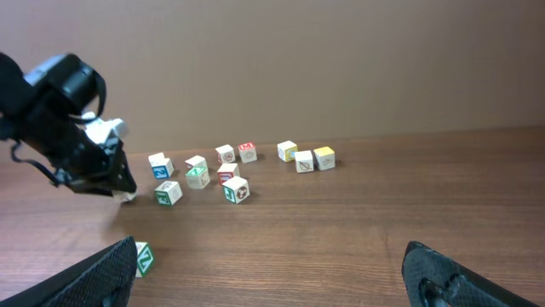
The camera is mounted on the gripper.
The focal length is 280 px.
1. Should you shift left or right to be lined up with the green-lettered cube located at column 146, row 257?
left
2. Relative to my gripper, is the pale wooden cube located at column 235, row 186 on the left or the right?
left
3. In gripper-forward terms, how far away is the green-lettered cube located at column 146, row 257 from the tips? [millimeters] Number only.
181
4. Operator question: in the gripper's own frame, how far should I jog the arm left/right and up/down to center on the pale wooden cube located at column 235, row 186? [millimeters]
left by 57, then down by 161
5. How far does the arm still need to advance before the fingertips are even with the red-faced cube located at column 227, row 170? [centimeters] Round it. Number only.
36
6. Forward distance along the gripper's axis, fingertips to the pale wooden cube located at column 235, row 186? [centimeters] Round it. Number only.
31
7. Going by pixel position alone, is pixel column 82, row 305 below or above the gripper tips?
below
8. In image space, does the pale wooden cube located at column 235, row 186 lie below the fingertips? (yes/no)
no
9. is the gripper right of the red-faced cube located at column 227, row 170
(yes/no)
yes
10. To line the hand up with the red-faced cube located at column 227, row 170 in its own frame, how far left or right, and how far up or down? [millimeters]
left by 77, then down by 161
